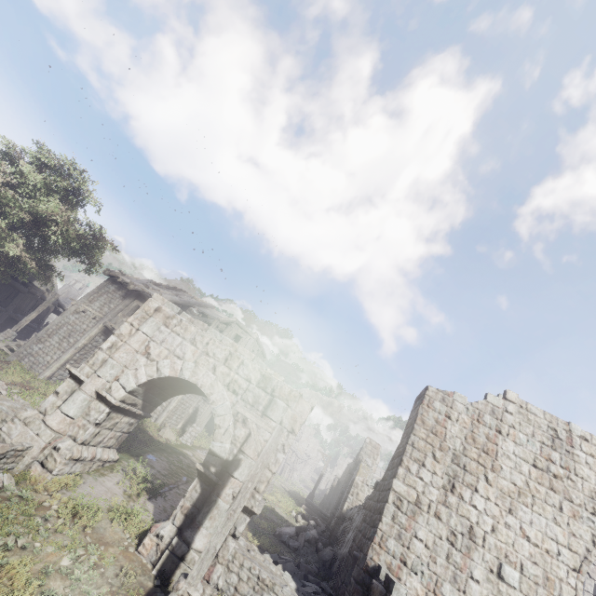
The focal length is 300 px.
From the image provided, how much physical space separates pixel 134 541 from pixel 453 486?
370 inches

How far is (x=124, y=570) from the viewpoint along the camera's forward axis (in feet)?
23.1

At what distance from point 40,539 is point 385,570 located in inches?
325

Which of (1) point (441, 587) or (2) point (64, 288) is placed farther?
(2) point (64, 288)

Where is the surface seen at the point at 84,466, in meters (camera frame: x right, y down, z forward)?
(-6.97, 5.48, 9.72)

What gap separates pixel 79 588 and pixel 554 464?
13.3 meters

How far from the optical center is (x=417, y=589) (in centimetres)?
810

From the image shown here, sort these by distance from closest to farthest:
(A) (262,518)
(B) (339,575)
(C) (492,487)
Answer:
(C) (492,487) → (B) (339,575) → (A) (262,518)

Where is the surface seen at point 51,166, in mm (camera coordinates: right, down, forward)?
(-17203, -9203, 20812)

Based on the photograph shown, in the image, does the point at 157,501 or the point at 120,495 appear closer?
the point at 120,495

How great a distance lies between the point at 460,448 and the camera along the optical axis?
983cm

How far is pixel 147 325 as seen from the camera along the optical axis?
11000 millimetres

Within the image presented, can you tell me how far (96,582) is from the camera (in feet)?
21.5

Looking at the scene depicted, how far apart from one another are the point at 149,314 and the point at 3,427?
17.2 feet

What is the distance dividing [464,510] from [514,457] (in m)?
2.46

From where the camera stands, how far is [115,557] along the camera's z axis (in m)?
7.37

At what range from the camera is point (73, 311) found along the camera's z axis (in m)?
19.6

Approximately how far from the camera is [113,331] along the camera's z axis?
1864 cm

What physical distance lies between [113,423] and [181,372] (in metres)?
2.95

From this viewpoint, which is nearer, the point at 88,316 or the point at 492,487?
the point at 492,487

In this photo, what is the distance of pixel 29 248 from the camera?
2052cm

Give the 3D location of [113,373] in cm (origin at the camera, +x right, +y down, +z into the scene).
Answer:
(-630, 259, 1016)

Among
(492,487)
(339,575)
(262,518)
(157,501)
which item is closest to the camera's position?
(492,487)
